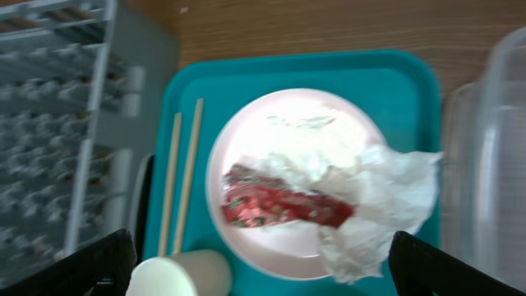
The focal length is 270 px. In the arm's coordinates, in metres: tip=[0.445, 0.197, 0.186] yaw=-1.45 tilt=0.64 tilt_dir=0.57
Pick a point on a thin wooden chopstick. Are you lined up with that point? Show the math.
Thin wooden chopstick: pixel (198, 113)
Spot straight below the gripper: (311, 211)
Error right in the picture ~ -0.142 m
Error up in the picture ~ 0.108 m
Picture right, in the arm's axes = (cos(yaw), sin(yaw)) = (cos(-1.45), sin(-1.45)) = (0.121, -0.993)
Picture up, in the arm's axes = (-sin(yaw), cos(yaw)) = (0.993, 0.121)
Move = error right * picture right + error up * picture up = -0.142 * (0.121, -0.993) + 0.108 * (0.993, 0.121) = (0.090, 0.154) m
New position = tip + move = (0.445, 0.197) + (0.090, 0.154) = (0.535, 0.351) m
Distance to move = sqrt(0.090**2 + 0.154**2) = 0.178 m
Lined up (within 0.02 m)? 0.178 >= 0.02, so no
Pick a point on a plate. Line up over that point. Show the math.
Plate: pixel (276, 250)
Spot straight below the gripper: (311, 211)
Error right in the picture ~ -0.043 m
Error up in the picture ~ -0.046 m
Picture right, in the arm's axes = (cos(yaw), sin(yaw)) = (cos(-1.45), sin(-1.45)) = (0.121, -0.993)
Picture up, in the arm's axes = (-sin(yaw), cos(yaw)) = (0.993, 0.121)
Move = error right * picture right + error up * picture up = -0.043 * (0.121, -0.993) + (-0.046) * (0.993, 0.121) = (-0.051, 0.037) m
New position = tip + move = (0.445, 0.197) + (-0.051, 0.037) = (0.394, 0.234) m
Distance to move = sqrt((-0.051)**2 + 0.037**2) = 0.063 m
Lined up to begin with (within 0.02 m)? 0.063 >= 0.02, so no
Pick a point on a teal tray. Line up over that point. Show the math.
Teal tray: pixel (382, 79)
Spot straight below the gripper: (311, 211)
Error right in the picture ~ 0.068 m
Error up in the picture ~ 0.128 m
Picture right, in the arm's axes = (cos(yaw), sin(yaw)) = (cos(-1.45), sin(-1.45)) = (0.121, -0.993)
Picture up, in the arm's axes = (-sin(yaw), cos(yaw)) = (0.993, 0.121)
Move = error right * picture right + error up * picture up = 0.068 * (0.121, -0.993) + 0.128 * (0.993, 0.121) = (0.135, -0.052) m
New position = tip + move = (0.445, 0.197) + (0.135, -0.052) = (0.580, 0.145) m
Distance to move = sqrt(0.135**2 + (-0.052)**2) = 0.145 m
Lined up to begin with (within 0.02 m)? 0.145 >= 0.02, so no
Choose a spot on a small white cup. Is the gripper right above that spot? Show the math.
Small white cup: pixel (192, 274)
Spot straight below the gripper: (311, 211)
Error right in the picture ~ -0.096 m
Error up in the picture ~ -0.054 m
Picture right, in the arm's axes = (cos(yaw), sin(yaw)) = (cos(-1.45), sin(-1.45)) = (0.121, -0.993)
Picture up, in the arm's axes = (-sin(yaw), cos(yaw)) = (0.993, 0.121)
Move = error right * picture right + error up * picture up = -0.096 * (0.121, -0.993) + (-0.054) * (0.993, 0.121) = (-0.065, 0.089) m
New position = tip + move = (0.445, 0.197) + (-0.065, 0.089) = (0.380, 0.286) m
Distance to move = sqrt((-0.065)**2 + 0.089**2) = 0.110 m
Lined up (within 0.02 m)? 0.110 >= 0.02, so no
